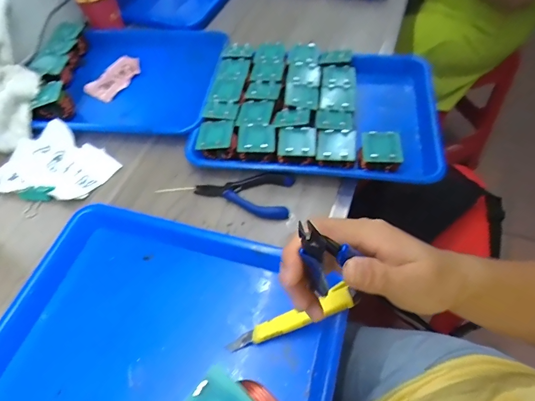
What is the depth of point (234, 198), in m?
0.438
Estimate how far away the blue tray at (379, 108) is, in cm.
50.1
